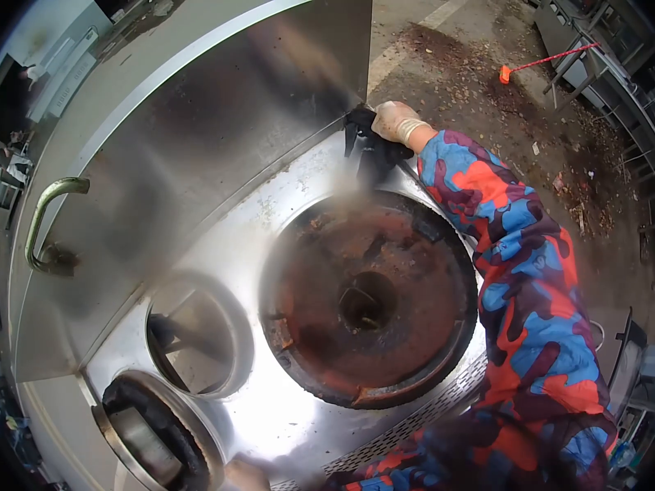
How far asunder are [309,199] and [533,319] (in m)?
0.460

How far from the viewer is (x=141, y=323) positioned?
0.500m

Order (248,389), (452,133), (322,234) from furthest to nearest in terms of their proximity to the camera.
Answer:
(248,389) > (322,234) > (452,133)

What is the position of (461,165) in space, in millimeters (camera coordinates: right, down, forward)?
(174, -105, 280)

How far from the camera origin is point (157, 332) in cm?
52.4

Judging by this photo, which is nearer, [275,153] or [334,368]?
[334,368]

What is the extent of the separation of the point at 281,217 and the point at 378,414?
47.1 cm

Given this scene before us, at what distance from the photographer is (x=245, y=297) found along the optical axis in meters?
0.499

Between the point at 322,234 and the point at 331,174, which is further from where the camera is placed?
the point at 331,174

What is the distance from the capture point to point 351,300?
1.051 m

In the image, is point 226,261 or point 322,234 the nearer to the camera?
point 322,234

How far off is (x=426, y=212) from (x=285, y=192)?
0.295 metres

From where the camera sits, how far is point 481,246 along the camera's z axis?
271 mm

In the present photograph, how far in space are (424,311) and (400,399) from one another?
185 mm

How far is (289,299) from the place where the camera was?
43.4cm

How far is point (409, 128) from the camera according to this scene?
33.6 cm

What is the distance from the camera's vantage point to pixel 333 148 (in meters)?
0.537

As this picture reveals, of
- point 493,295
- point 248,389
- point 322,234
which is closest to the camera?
point 493,295

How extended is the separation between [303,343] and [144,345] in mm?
447

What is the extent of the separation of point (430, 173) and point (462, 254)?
17.4 cm

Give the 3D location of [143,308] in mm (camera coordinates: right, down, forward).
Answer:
(-485, 166, 511)

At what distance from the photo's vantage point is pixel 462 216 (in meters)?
0.289

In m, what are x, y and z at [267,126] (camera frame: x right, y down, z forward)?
(-0.110, -0.214, 0.407)
